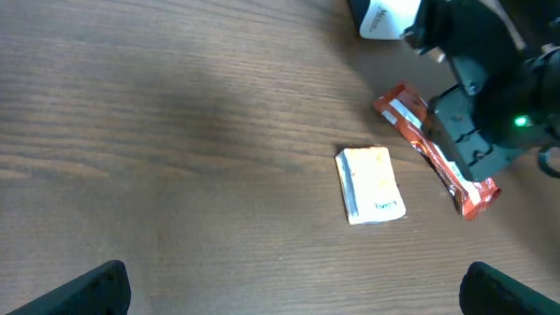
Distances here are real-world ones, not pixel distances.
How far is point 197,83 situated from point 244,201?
0.13 meters

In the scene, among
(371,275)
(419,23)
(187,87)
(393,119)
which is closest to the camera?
(419,23)

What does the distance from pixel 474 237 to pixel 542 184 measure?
0.14 m

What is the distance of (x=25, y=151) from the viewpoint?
30.1 centimetres

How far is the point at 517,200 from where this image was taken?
16.28 inches

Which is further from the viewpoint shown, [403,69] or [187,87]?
[403,69]

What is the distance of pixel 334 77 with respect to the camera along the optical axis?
0.41 m

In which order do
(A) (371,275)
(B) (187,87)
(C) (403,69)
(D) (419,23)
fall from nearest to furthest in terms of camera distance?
(D) (419,23) → (A) (371,275) → (B) (187,87) → (C) (403,69)

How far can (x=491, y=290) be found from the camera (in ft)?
0.26

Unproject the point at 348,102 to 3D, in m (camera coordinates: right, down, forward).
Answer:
(0.081, -0.064, 0.405)

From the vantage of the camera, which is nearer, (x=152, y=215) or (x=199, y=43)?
(x=152, y=215)

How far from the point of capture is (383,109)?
15.55 inches

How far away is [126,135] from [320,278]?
0.22m

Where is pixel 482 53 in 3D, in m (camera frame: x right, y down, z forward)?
(0.137, -0.071, 0.230)

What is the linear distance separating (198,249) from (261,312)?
0.250 feet

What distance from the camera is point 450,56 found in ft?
0.77

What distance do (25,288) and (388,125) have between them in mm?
373

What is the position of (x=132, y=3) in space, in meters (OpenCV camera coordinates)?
(-0.159, -0.166, 0.382)

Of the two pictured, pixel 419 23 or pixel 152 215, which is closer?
pixel 419 23

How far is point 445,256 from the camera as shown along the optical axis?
36.1 centimetres

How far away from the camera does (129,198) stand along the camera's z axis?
308mm

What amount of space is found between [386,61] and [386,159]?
0.522 feet

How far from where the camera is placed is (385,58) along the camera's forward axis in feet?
1.46
